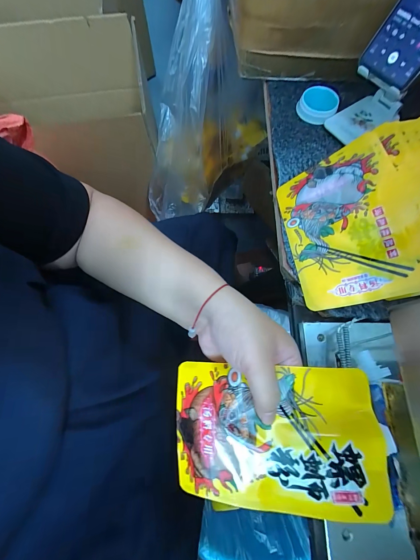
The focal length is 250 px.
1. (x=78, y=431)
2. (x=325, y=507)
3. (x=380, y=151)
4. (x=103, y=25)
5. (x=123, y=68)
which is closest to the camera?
(x=325, y=507)

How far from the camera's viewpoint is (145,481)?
13.12 inches

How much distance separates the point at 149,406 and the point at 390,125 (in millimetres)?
444

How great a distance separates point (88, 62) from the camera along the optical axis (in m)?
0.935

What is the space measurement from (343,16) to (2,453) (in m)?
0.596

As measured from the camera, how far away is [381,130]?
0.898 ft

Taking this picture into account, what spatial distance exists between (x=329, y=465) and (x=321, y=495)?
2.3 cm

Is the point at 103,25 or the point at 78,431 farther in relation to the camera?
the point at 103,25

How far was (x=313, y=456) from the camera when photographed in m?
0.203

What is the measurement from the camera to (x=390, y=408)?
174 mm

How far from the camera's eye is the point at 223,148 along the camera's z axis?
751 millimetres

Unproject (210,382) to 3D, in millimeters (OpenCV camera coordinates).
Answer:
(1, 98, 235)

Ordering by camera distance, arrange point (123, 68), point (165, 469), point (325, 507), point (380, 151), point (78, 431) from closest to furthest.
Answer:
point (325, 507) → point (78, 431) → point (380, 151) → point (165, 469) → point (123, 68)

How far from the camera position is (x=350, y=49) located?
366 millimetres

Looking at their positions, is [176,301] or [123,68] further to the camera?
[123,68]

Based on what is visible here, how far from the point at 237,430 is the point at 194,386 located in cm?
5.4

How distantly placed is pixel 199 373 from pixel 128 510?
22.8cm

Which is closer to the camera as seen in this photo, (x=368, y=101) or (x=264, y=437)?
(x=264, y=437)

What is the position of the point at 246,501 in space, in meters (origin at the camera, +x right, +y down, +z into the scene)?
(0.031, 0.189, 0.210)

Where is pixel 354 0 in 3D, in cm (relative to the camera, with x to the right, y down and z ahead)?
(18.0, -34.9, 30.6)

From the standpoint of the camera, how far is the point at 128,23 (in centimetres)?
67.4

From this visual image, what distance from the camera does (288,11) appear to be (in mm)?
331

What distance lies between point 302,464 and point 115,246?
276 millimetres
